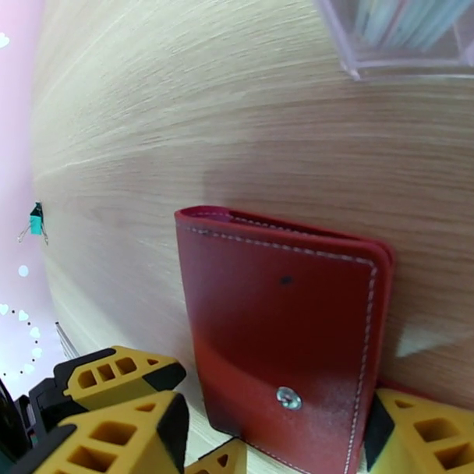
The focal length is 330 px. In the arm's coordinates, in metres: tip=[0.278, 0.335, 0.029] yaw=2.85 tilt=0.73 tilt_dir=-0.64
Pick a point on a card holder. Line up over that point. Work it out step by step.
Card holder: pixel (284, 320)
Spot straight below the gripper: (290, 398)
Error right in the picture: about -0.001 m
Error up in the picture: about 0.029 m
Picture right, in the arm's axes = (cos(yaw), sin(yaw)) = (cos(2.85), sin(2.85)) = (-0.958, 0.287)
Picture up, in the arm's axes = (-sin(yaw), cos(yaw)) = (-0.287, -0.958)
Move = error right * picture right + error up * picture up = -0.001 * (-0.958, 0.287) + 0.029 * (-0.287, -0.958) = (-0.007, -0.028) m
New position = tip + move = (0.278, 0.335) + (-0.007, -0.028) = (0.271, 0.307) m
Length of the move = sqrt((-0.007)^2 + (-0.028)^2) = 0.029 m
Already lined up (within 0.02 m)? 0.029 >= 0.02, so no
